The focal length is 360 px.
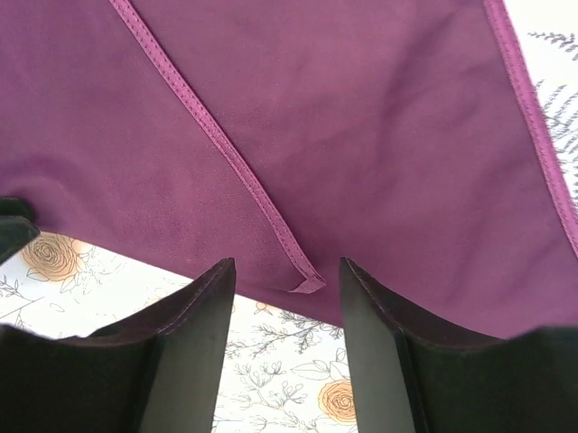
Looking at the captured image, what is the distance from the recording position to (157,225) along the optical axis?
203 millimetres

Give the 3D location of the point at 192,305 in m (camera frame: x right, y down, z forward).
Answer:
(-0.025, 0.022, 0.092)

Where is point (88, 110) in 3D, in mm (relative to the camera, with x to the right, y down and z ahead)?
(-108, -59, 188)

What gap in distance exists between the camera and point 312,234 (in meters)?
0.20

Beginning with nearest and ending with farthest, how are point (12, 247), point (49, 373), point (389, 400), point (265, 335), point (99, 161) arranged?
point (49, 373), point (389, 400), point (12, 247), point (99, 161), point (265, 335)

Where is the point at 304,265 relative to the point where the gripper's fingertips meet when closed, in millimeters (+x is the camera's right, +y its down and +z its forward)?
(10, 6, 49)

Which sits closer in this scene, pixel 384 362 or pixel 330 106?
pixel 384 362

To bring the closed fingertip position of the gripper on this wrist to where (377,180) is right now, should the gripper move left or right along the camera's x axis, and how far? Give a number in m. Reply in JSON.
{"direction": "right", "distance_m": 0.047}

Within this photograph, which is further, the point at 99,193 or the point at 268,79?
the point at 99,193

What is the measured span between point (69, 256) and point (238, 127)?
142 millimetres

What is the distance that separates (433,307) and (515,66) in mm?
128

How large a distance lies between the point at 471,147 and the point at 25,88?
232 millimetres

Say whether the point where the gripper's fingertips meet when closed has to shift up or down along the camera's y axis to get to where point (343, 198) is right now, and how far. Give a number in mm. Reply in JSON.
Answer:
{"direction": "up", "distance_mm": 30}

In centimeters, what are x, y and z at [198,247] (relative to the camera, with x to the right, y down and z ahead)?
(-5.2, 1.6, 20.3)

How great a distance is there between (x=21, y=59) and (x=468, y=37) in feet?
0.72

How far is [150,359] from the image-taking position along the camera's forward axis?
6.1 centimetres

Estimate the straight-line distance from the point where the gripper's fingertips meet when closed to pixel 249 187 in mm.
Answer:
58

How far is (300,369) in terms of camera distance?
0.765 ft

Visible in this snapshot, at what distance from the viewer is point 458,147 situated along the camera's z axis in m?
0.17

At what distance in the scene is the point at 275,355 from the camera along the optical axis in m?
0.23

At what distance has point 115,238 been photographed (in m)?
0.21

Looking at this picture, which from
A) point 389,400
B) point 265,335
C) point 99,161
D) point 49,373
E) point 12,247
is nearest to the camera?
point 49,373

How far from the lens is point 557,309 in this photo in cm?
19.1

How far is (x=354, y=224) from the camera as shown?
19.0cm

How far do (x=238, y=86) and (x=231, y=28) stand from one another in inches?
1.01

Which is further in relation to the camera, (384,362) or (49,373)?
(384,362)

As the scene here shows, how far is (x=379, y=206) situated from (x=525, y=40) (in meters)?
0.10
